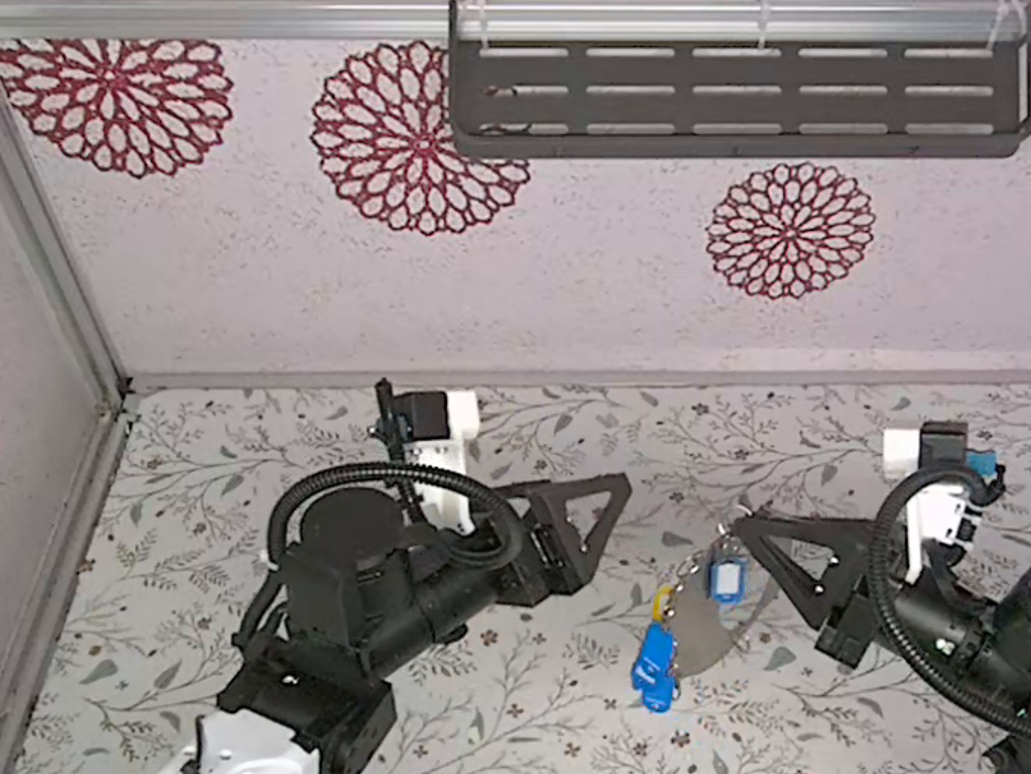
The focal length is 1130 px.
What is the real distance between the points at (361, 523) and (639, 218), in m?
0.617
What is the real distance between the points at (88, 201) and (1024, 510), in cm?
97.1
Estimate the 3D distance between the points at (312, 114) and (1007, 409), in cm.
77.1
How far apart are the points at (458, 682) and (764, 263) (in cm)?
53.6
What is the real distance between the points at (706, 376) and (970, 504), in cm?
62.7
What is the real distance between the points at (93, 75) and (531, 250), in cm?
42.6
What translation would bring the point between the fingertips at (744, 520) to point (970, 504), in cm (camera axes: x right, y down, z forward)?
12.5, -1.1, -5.7
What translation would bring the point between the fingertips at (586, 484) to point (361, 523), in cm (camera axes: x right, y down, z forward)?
-12.1, 2.2, -15.8
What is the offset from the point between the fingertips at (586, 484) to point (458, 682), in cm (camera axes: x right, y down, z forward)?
-11.6, 17.5, 23.1
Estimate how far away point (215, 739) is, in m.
0.574
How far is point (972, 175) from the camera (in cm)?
110.5
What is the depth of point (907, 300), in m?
1.216
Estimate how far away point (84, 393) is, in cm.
125.5
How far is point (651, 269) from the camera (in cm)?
118.8
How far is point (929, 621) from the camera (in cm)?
66.0
